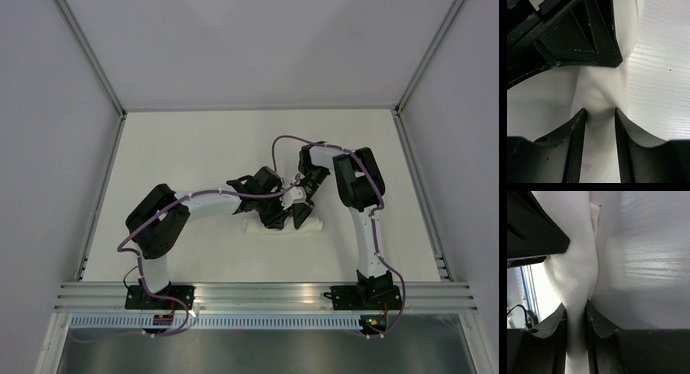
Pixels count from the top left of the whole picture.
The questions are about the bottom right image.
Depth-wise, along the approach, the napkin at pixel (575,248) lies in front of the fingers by 0.6 inches.
